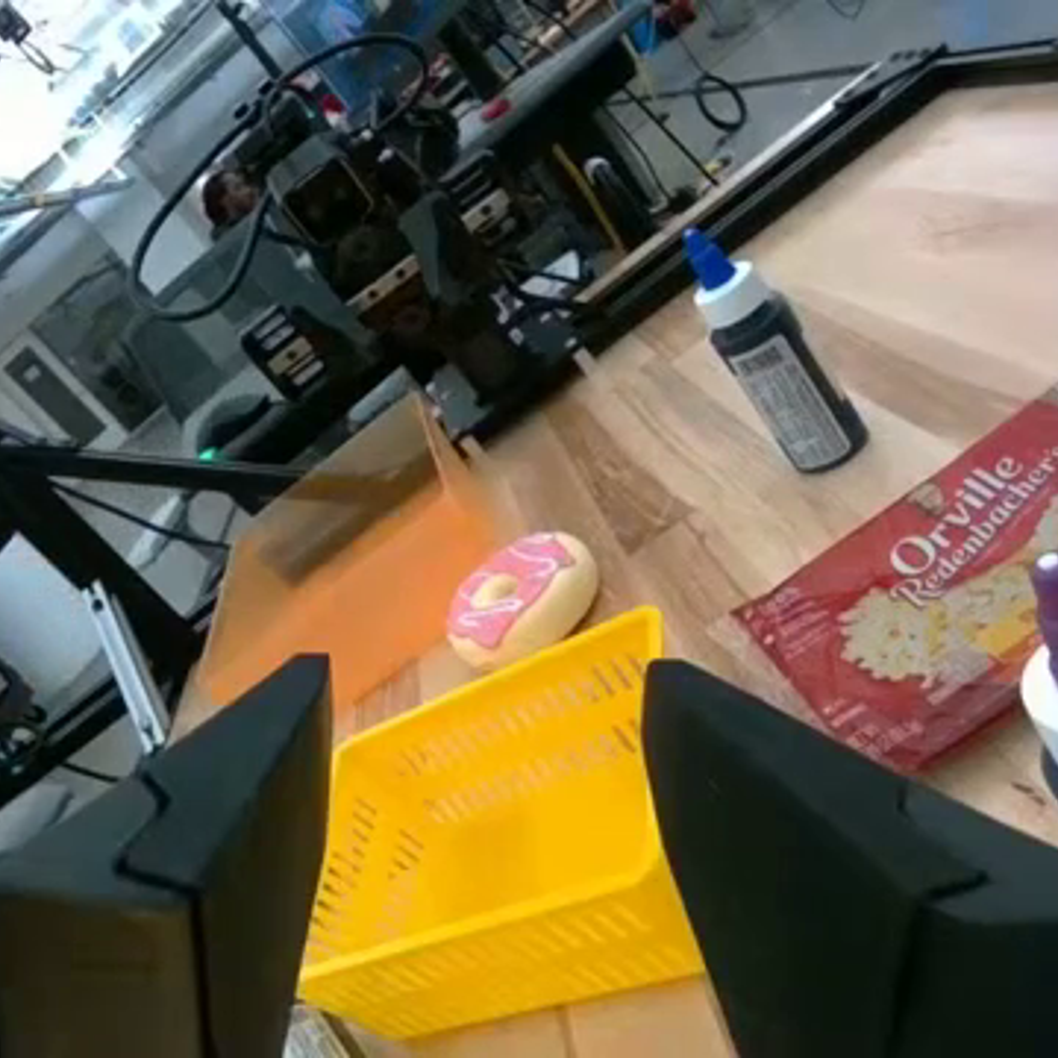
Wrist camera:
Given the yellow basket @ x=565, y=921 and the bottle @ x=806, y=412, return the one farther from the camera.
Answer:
The bottle.
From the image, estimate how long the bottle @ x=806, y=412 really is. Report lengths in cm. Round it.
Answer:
12 cm.
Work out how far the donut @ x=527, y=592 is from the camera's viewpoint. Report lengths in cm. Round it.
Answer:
46 cm.
